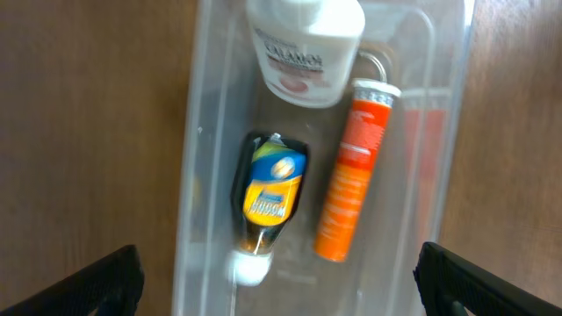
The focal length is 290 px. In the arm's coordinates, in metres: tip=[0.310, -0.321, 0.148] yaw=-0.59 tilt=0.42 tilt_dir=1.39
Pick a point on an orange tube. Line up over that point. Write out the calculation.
Orange tube: pixel (375, 93)
Going straight down, the gripper lands at: (313, 185)
Error right in the picture ~ 0.045 m
Error up in the picture ~ 0.072 m
Picture right, in the arm's axes = (cos(yaw), sin(yaw)) = (cos(-0.59), sin(-0.59)) = (0.831, -0.556)
Picture up, in the arm's axes = (-sin(yaw), cos(yaw)) = (0.556, 0.831)
Move = error right * picture right + error up * picture up = 0.045 * (0.831, -0.556) + 0.072 * (0.556, 0.831) = (0.077, 0.035) m
Target = tip + move = (0.310, -0.321) + (0.077, 0.035) = (0.387, -0.286) m
Length of the move = sqrt(0.077**2 + 0.035**2) = 0.085 m
Already lined up (within 0.02 m)? 0.085 >= 0.02, so no
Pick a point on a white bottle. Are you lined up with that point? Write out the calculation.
White bottle: pixel (307, 31)
Going straight down, the gripper lands at: (313, 185)
Error right in the picture ~ 0.003 m
Error up in the picture ~ 0.094 m
Picture right, in the arm's axes = (cos(yaw), sin(yaw)) = (cos(-0.59), sin(-0.59)) = (0.831, -0.556)
Picture up, in the arm's axes = (-sin(yaw), cos(yaw)) = (0.556, 0.831)
Move = error right * picture right + error up * picture up = 0.003 * (0.831, -0.556) + 0.094 * (0.556, 0.831) = (0.055, 0.076) m
Target = tip + move = (0.310, -0.321) + (0.055, 0.076) = (0.365, -0.245) m
Length of the move = sqrt(0.055**2 + 0.076**2) = 0.094 m
Lined up (within 0.02 m)? 0.094 >= 0.02, so no
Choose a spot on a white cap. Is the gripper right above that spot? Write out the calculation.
White cap: pixel (248, 264)
Going straight down, the gripper lands at: (313, 185)
Error right in the picture ~ -0.050 m
Error up in the picture ~ -0.065 m
Picture right, in the arm's axes = (cos(yaw), sin(yaw)) = (cos(-0.59), sin(-0.59)) = (0.831, -0.556)
Picture up, in the arm's axes = (-sin(yaw), cos(yaw)) = (0.556, 0.831)
Move = error right * picture right + error up * picture up = -0.050 * (0.831, -0.556) + (-0.065) * (0.556, 0.831) = (-0.078, -0.026) m
Target = tip + move = (0.310, -0.321) + (-0.078, -0.026) = (0.232, -0.347) m
Length of the move = sqrt((-0.078)**2 + (-0.026)**2) = 0.082 m
Lined up (within 0.02 m)? 0.082 >= 0.02, so no
